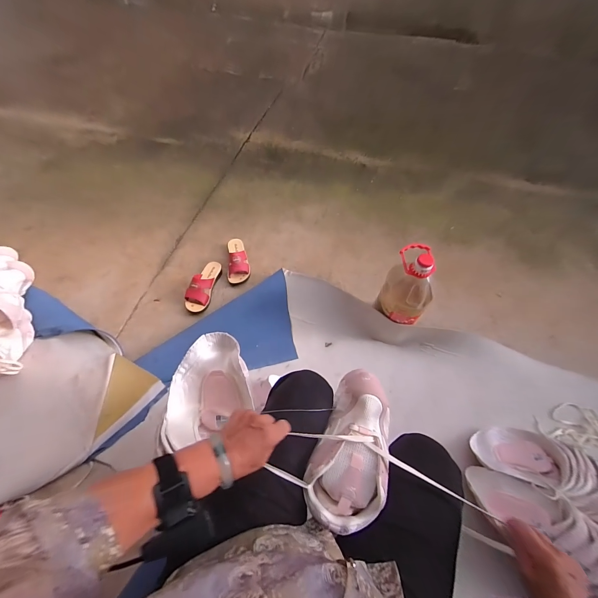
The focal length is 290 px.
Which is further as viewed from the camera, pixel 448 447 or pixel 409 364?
pixel 409 364

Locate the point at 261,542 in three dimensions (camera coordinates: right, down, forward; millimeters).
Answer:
(-46, 302, 353)

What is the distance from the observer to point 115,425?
818 mm

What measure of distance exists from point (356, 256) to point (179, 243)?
793 millimetres

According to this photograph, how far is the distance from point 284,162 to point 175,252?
863 mm

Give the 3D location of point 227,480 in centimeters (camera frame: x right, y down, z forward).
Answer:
(-8.7, 21.9, 34.4)

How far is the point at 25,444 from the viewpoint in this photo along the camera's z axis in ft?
2.589

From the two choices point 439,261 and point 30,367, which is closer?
point 30,367

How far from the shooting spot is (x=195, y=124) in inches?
74.20

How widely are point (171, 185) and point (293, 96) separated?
4.078 feet

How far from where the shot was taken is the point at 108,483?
0.782 m

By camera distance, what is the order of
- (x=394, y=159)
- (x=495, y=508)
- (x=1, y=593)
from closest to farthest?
1. (x=1, y=593)
2. (x=495, y=508)
3. (x=394, y=159)

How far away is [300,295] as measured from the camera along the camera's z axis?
1078 mm

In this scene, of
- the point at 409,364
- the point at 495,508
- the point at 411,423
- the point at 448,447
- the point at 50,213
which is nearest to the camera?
the point at 495,508

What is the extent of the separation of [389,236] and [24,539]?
1399mm

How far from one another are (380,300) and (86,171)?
69.84 inches

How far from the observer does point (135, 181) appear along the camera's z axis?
1.582 metres

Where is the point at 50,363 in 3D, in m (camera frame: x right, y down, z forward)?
(-0.787, 0.205, 0.903)

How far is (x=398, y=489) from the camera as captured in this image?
442mm

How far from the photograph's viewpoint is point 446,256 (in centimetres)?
139.2

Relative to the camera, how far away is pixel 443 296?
1.394 meters

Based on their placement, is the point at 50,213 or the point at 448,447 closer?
the point at 448,447

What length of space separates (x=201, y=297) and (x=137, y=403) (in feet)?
1.295
